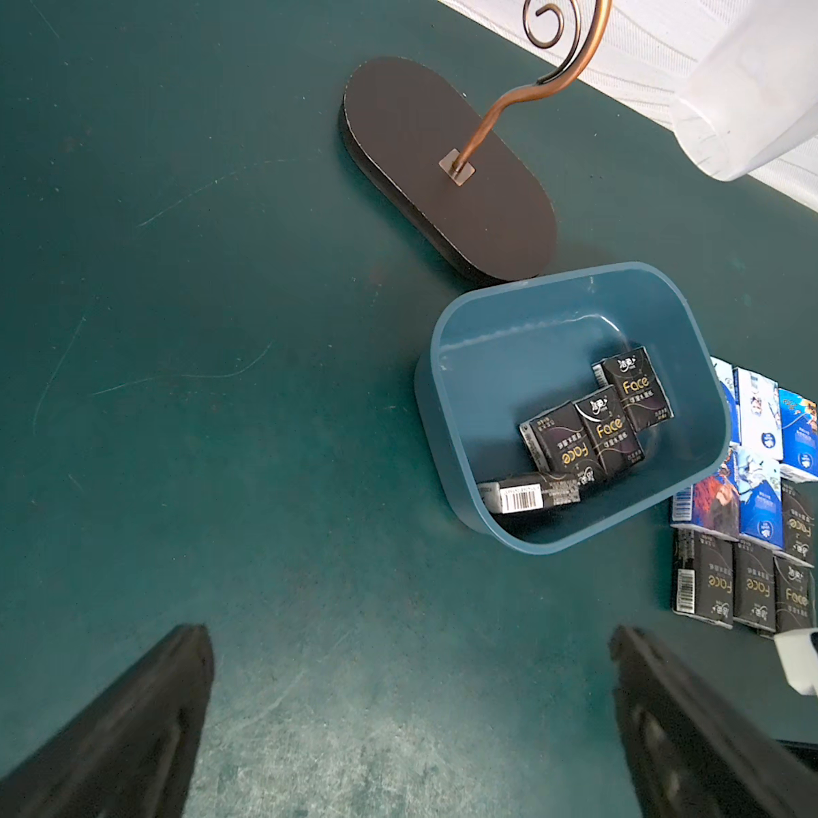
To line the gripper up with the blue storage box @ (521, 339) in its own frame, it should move 9.1 centimeters right and 4.4 centimeters down.
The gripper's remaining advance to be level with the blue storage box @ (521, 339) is 30.2 centimeters.
